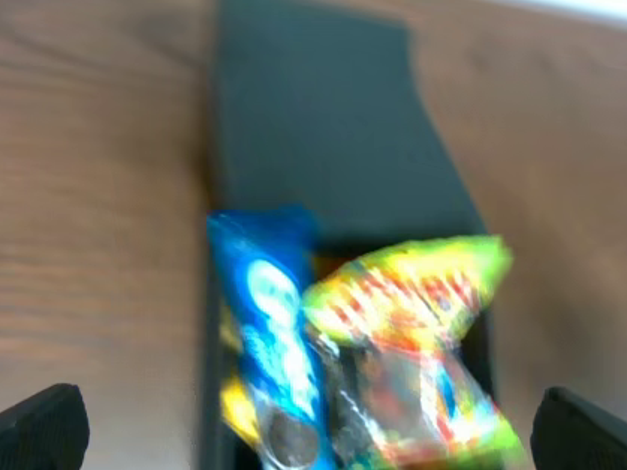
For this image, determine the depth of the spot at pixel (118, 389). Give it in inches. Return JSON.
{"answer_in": 13}
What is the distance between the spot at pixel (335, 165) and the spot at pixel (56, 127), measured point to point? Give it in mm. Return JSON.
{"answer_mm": 204}
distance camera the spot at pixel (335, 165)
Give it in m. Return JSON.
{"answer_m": 0.36}
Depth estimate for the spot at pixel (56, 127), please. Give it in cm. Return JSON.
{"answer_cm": 35}
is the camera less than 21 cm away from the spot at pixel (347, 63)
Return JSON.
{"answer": false}
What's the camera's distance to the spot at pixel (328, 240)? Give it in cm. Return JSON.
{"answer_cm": 33}
